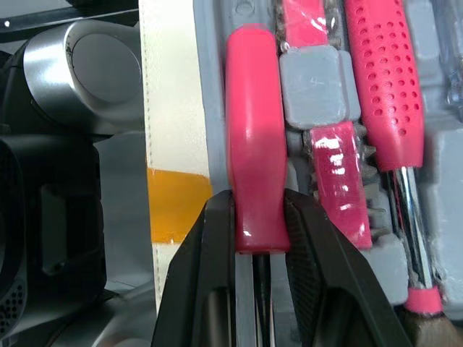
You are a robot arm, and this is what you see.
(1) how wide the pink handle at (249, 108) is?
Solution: 20 mm.
